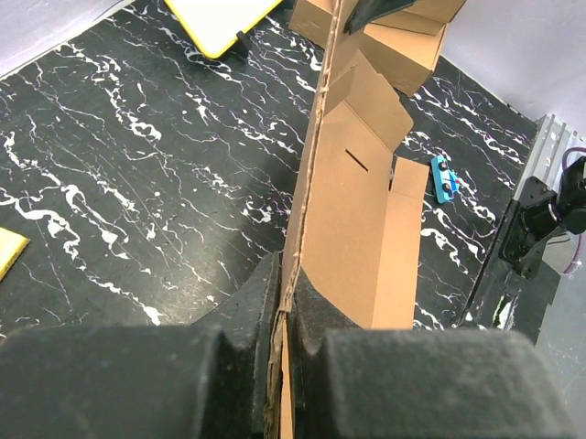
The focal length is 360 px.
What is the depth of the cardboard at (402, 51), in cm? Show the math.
Actual size ≈ 10.1 cm
Endpoints: (402, 90), (403, 30)
Apparent size = √((403 − 402)² + (90 − 30)²) = 60 px
Distance = focal length × actual size ÷ apparent size = 360 × 10.1 ÷ 60 = 60.6 cm
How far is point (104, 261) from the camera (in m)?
0.424
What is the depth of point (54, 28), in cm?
50.5
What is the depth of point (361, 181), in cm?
47.9
